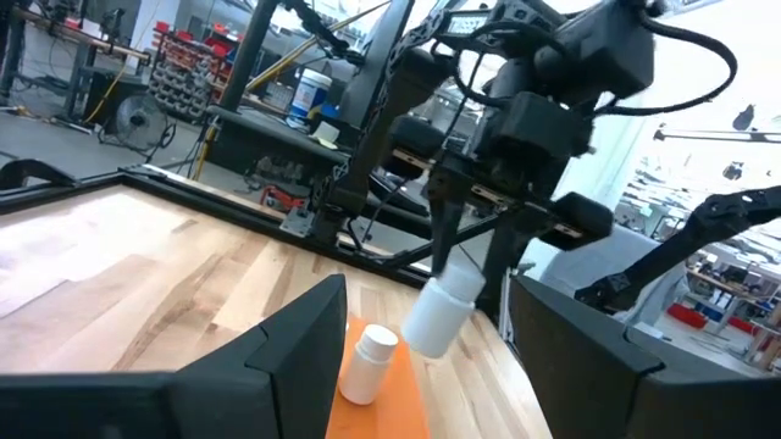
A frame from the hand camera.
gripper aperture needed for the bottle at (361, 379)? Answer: 37 millimetres.
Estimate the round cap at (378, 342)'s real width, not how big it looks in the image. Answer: 34 millimetres.
